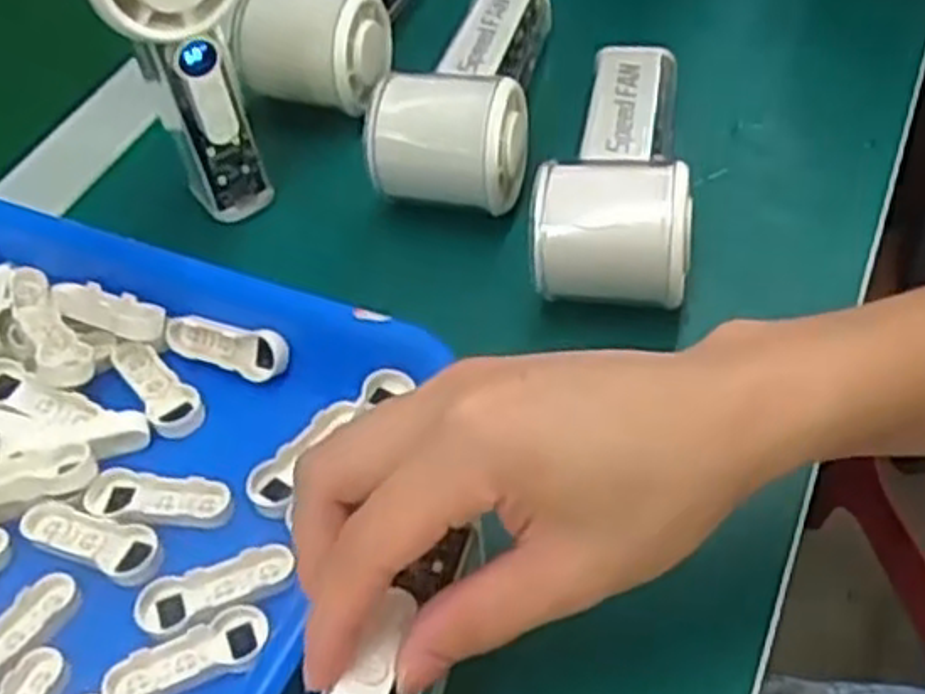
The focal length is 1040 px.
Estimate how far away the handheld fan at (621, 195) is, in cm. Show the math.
Edges: (611, 47), (611, 304)
Actual size: about 11.2 cm
Size in the image = 304 - 47 = 257 px
Depth = focal length * actual size / size in the image = 1040 * 11.2 / 257 = 45.3 cm
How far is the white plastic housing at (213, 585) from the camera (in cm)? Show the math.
Edges: (134, 619), (292, 556)
Actual size: about 5.6 cm
Size in the image = sqrt((292 - 134)^2 + (619 - 556)^2) = 170 px
Depth = focal length * actual size / size in the image = 1040 * 5.6 / 170 = 34.3 cm
